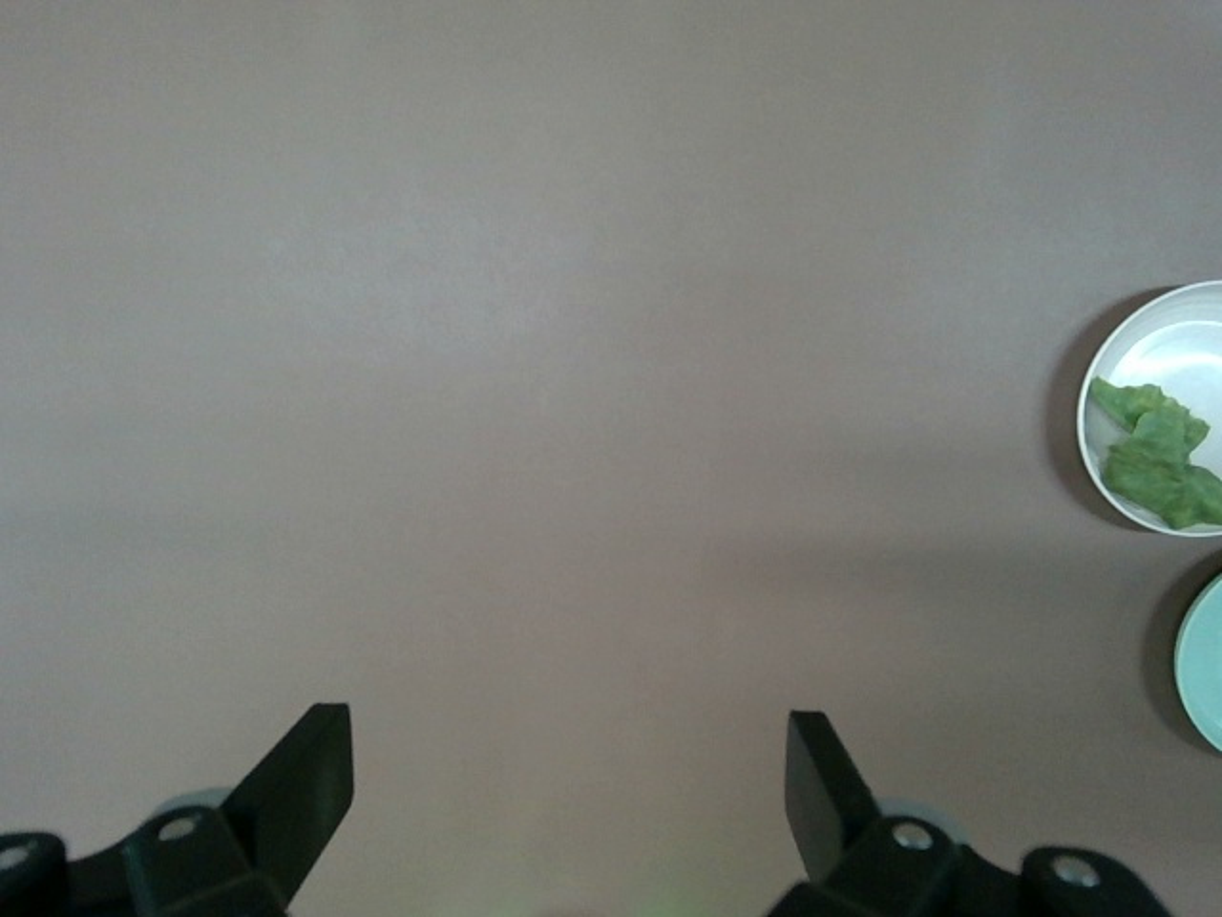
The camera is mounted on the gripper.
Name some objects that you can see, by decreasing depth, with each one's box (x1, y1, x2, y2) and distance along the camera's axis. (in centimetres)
1. white bowl: [1077, 281, 1222, 537], 57.5 cm
2. green leafy vegetable: [1090, 378, 1222, 529], 56.9 cm

